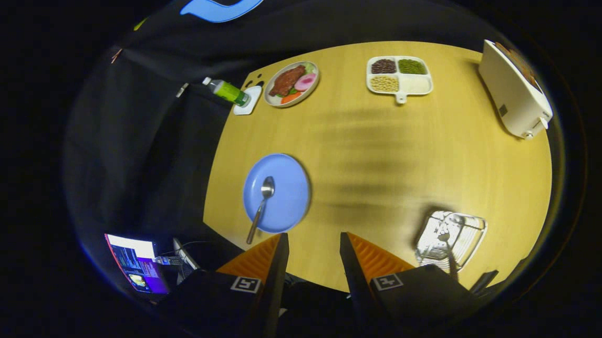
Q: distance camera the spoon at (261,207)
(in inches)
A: Approximately 16.3in.
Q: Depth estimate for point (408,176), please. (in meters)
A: I'd estimate 0.267m.
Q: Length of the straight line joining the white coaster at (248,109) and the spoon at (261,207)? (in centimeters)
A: That's roughly 41.4cm.
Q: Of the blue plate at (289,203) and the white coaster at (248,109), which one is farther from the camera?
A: I'd go with the white coaster.
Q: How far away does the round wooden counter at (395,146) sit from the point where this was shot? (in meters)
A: I'd say 0.293m.
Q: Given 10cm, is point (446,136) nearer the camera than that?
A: no
